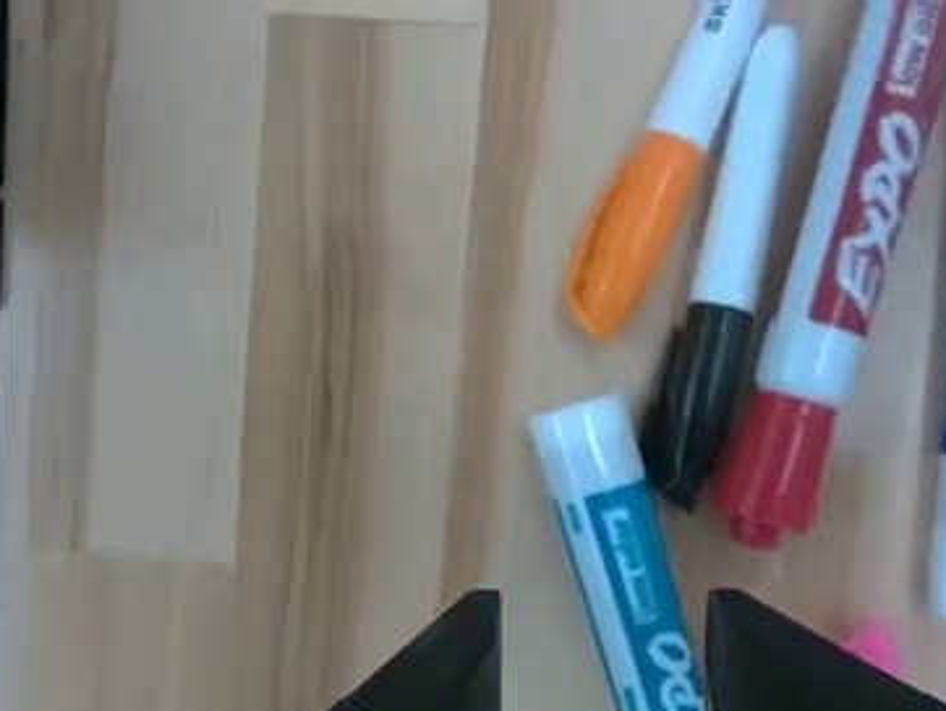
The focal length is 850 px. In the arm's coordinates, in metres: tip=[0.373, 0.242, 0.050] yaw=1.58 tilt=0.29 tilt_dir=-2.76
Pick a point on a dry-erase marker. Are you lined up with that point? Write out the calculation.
Dry-erase marker: at (685, 427)
Spot straight below the gripper: (610, 552)
Error right in the picture ~ 0.014 m
Error up in the picture ~ 0.022 m
Picture right, in the arm's axes = (cos(yaw), sin(yaw)) = (cos(1.58), sin(1.58)) = (-0.009, 1.000)
Picture up, in the arm's axes = (-sin(yaw), cos(yaw)) = (-1.000, -0.009)
Move = error right * picture right + error up * picture up = 0.014 * (-0.009, 1.000) + 0.022 * (-1.000, -0.009) = (-0.022, 0.014) m
New position = tip + move = (0.373, 0.242) + (-0.022, 0.014) = (0.351, 0.256) m
Distance to move = sqrt((-0.022)**2 + 0.014**2) = 0.026 m
Lined up (within 0.02 m)? 0.026 >= 0.02, so no
